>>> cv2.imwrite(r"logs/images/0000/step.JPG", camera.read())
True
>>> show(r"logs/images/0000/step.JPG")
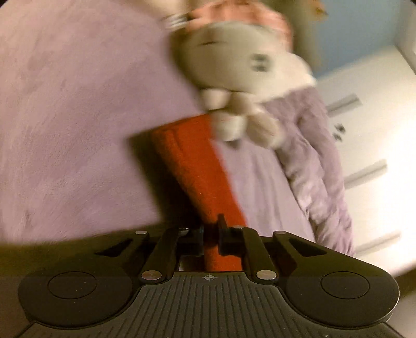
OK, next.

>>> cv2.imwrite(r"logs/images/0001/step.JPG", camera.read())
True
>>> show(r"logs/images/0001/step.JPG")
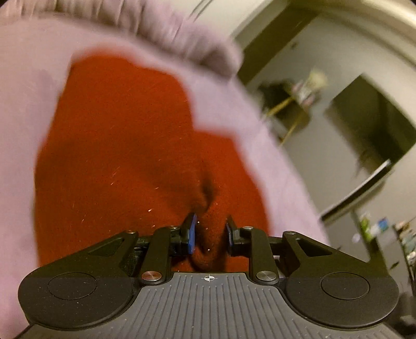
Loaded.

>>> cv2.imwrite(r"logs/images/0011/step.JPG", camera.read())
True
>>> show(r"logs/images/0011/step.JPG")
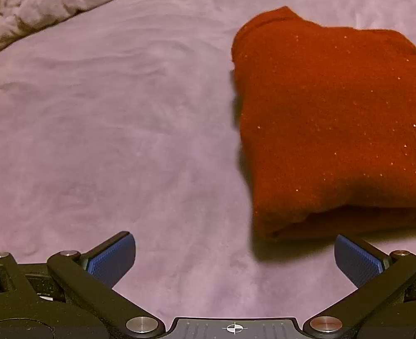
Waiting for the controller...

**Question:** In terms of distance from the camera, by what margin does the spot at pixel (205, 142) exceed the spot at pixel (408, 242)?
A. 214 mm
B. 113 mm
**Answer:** B.

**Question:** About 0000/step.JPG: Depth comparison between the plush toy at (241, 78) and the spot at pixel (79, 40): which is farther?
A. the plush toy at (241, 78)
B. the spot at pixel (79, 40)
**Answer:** A.

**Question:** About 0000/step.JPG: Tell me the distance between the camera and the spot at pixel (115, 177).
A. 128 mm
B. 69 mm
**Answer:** A.

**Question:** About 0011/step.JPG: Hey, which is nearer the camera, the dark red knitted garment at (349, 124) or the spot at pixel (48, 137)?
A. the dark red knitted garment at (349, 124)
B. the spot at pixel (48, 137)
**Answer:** A.

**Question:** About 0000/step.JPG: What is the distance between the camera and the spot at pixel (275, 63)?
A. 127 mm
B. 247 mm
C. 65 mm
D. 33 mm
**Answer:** B.

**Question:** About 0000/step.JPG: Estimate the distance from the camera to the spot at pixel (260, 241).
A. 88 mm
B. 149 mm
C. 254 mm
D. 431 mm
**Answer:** A.

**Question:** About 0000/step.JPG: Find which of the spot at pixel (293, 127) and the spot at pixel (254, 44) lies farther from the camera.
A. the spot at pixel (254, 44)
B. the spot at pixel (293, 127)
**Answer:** B.

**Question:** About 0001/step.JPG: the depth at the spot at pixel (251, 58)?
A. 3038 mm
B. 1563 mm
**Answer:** A.

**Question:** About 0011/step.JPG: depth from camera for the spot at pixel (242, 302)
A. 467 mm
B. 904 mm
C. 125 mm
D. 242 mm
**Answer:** D.

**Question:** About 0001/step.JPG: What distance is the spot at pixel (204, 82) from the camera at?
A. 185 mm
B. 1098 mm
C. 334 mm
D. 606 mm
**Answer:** D.

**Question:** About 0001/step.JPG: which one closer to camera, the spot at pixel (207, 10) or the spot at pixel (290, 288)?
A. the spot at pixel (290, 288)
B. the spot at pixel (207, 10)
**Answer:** A.

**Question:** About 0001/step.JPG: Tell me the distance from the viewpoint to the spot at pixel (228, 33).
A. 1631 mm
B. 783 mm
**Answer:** A.

